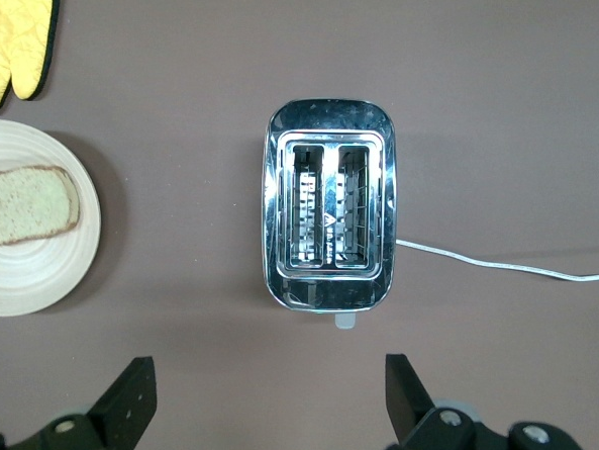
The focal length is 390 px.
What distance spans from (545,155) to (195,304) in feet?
2.012

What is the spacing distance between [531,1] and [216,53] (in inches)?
20.11

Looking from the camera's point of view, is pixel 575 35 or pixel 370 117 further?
pixel 575 35

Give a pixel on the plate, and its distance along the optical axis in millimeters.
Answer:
(30, 279), 614 millimeters

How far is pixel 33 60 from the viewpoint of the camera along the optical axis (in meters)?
0.610

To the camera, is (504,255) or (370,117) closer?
(370,117)

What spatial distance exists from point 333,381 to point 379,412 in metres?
0.089

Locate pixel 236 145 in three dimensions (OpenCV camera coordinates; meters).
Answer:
(-0.101, -0.129, 0.628)

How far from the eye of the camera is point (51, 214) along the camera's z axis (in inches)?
24.10

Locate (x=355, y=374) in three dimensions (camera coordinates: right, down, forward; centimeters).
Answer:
(9.0, 24.2, 63.6)

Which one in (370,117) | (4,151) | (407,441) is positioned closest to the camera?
(407,441)

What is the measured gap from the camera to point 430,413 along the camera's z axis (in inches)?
4.41

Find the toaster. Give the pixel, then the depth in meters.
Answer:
(328, 219), 0.448 meters

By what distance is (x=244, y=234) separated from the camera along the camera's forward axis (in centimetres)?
63.1

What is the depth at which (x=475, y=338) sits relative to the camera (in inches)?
24.86

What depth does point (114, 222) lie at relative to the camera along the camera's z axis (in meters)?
0.636

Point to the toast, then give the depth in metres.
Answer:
(26,204), 0.615 metres

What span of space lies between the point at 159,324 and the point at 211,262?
134mm

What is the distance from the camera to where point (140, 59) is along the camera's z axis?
626 millimetres

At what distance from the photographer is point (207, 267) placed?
0.634 meters
